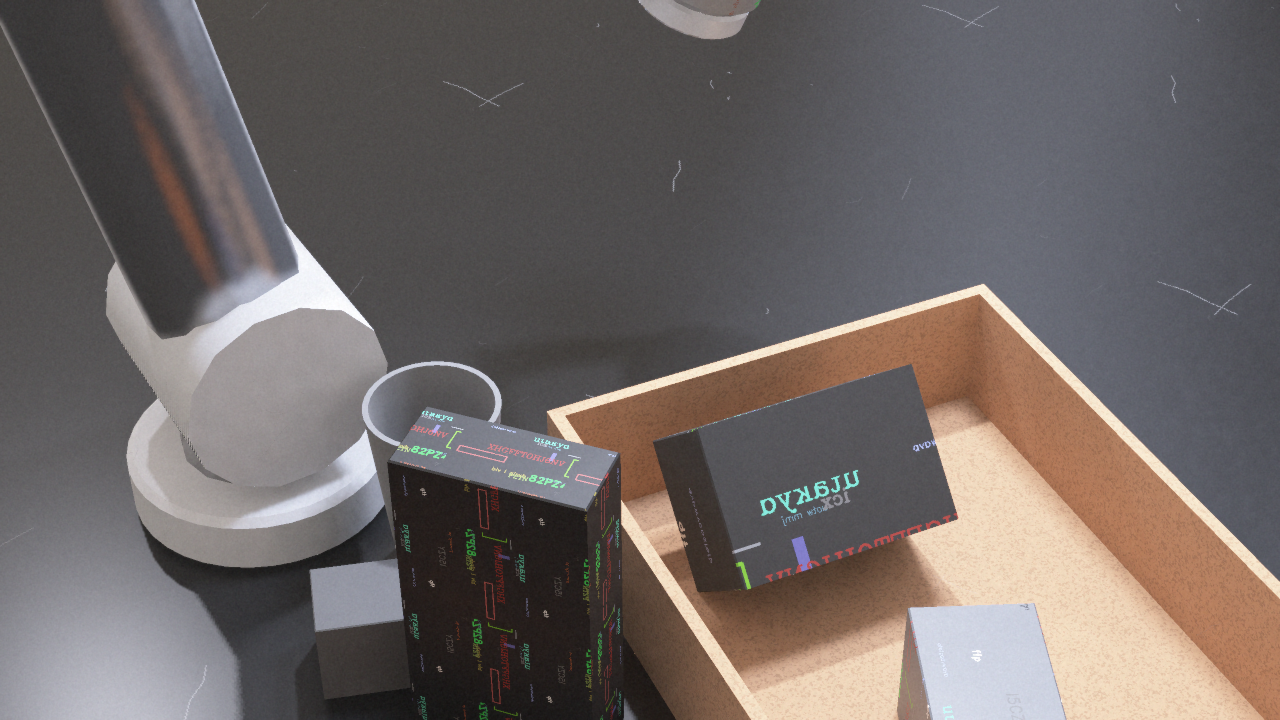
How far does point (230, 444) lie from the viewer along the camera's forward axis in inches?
40.70

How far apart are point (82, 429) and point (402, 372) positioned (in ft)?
0.76

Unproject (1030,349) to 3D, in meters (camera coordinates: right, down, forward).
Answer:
(0.207, -0.006, 1.110)

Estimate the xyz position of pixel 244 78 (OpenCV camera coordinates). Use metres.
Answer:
(-0.278, -0.198, 1.474)

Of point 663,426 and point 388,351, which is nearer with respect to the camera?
point 663,426

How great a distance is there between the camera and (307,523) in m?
1.07

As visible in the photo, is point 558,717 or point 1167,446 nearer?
point 558,717

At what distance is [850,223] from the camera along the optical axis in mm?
1330

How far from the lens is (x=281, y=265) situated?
102.6 centimetres

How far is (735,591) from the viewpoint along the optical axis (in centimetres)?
106.8

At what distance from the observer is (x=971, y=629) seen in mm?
949

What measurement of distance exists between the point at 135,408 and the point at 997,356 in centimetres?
48.4

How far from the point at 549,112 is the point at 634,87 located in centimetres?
6.7

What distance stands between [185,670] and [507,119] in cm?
52.6

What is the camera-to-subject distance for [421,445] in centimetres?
90.3

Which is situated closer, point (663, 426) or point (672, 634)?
point (672, 634)

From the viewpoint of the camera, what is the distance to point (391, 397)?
105.5 cm
